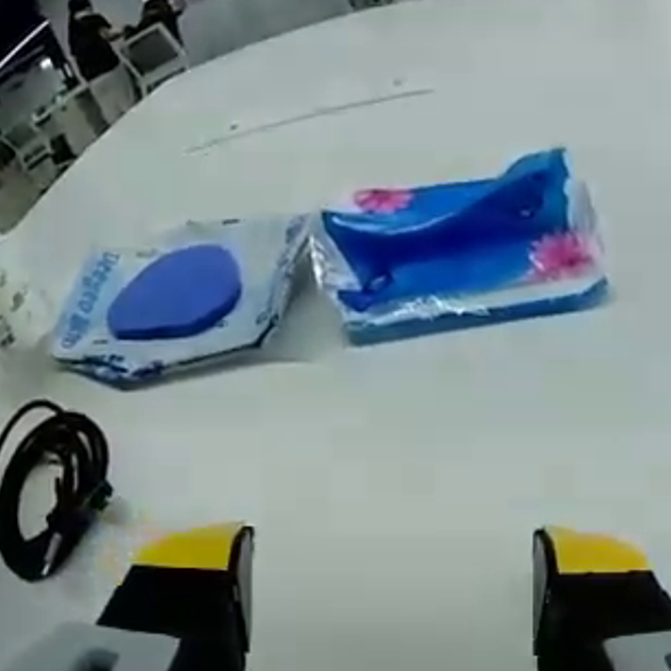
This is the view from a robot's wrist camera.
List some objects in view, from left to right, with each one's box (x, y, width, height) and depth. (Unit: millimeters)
- office chair: [2, 121, 57, 70], 3388 mm
- blue tissue pack: [48, 215, 259, 171], 266 mm
- office chair: [121, 22, 68, 74], 2321 mm
- blue tissue pack: [311, 149, 296, 195], 222 mm

